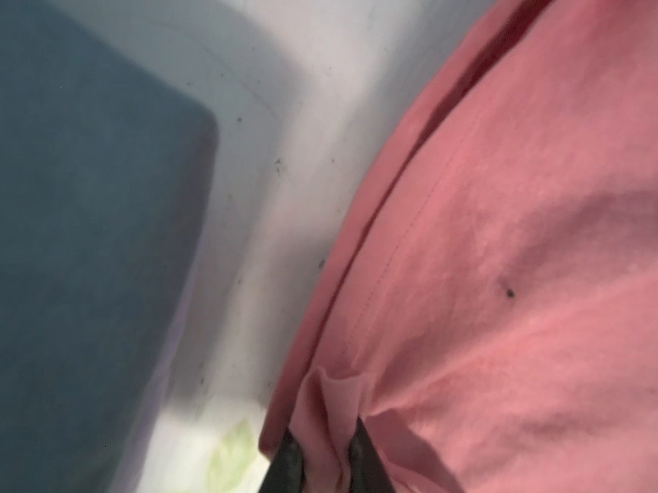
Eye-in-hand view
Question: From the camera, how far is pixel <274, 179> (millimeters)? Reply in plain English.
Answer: Along the camera's viewing axis, pixel <274, 179> is 104 mm out.

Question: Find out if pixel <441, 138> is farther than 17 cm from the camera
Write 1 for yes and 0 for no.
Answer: 0

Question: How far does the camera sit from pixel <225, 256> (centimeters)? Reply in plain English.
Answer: In this image, the depth of pixel <225, 256> is roughly 10.2 cm.

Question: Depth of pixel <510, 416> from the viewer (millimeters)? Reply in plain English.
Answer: The range from the camera to pixel <510, 416> is 96 mm.

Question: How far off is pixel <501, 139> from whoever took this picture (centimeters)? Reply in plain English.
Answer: In camera coordinates, pixel <501, 139> has a depth of 9.5 cm.

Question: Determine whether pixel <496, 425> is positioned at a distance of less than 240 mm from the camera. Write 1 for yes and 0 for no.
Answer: 1

